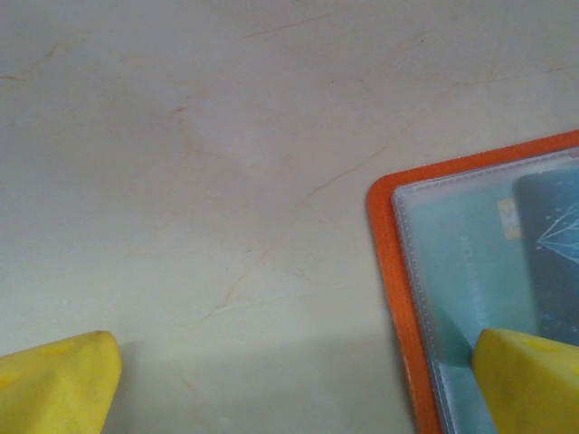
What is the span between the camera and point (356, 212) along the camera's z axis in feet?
0.329

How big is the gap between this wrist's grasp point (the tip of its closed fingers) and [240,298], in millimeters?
21

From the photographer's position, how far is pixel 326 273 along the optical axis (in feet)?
0.330

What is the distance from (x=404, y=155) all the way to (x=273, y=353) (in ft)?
0.220

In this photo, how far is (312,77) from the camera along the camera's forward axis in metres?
0.101

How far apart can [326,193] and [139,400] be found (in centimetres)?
8.0

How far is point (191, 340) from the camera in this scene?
0.334 feet

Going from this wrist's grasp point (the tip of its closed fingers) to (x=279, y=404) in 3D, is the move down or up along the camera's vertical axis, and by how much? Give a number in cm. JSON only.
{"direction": "down", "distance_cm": 1.9}

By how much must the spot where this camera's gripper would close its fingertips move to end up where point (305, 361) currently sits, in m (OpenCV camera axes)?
(0.003, 0.006, 0.007)

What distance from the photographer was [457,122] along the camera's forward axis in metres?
0.099

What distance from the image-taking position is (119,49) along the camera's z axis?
0.336 feet

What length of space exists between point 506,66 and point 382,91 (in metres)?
0.035

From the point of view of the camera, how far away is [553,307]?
0.315 ft

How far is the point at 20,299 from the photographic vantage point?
10.4cm

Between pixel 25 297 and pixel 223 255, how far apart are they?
0.197ft

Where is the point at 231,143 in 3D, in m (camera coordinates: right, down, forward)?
(-0.017, -0.021, 0.101)

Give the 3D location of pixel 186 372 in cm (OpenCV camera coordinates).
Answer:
(-3.0, 4.5, 10.2)

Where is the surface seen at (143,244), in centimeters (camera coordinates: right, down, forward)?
(-4.2, 0.8, 10.2)

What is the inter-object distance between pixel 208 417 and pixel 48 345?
0.047 m

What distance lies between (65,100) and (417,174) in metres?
0.104

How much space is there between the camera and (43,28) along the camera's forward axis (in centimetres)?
10.3

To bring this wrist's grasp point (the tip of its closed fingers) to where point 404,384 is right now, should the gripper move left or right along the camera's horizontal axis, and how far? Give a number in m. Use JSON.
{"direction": "right", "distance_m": 0.031}
